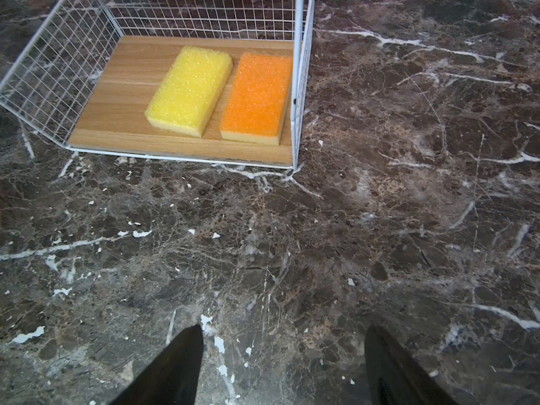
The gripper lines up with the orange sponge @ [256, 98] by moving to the left.
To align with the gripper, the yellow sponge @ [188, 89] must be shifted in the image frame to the right.
